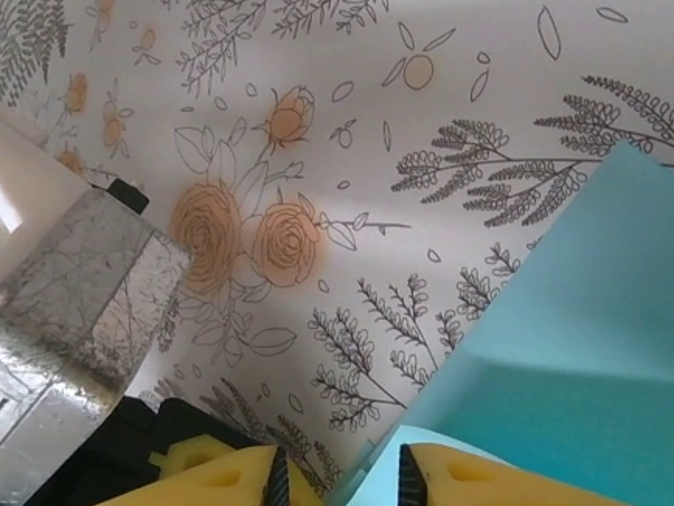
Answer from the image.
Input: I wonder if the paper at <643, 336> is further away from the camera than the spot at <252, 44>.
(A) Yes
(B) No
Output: (B)
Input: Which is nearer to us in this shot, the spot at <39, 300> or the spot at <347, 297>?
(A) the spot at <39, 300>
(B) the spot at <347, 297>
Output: (A)
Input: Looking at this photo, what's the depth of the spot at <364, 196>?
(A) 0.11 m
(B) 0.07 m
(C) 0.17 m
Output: (C)
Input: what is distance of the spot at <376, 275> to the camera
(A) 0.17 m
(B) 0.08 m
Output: (A)
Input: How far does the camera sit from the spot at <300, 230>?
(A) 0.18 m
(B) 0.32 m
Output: (A)
